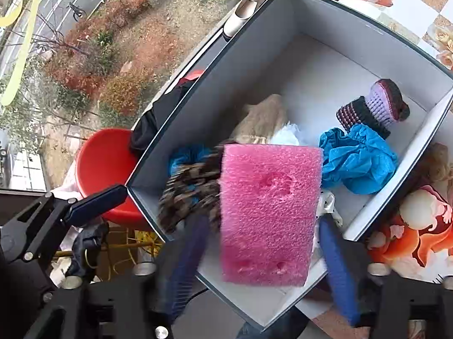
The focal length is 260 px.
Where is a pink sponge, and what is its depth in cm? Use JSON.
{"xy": [270, 186], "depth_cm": 10.5}
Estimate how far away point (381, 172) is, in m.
0.222
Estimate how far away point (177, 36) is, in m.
0.930
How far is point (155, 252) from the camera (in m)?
0.835
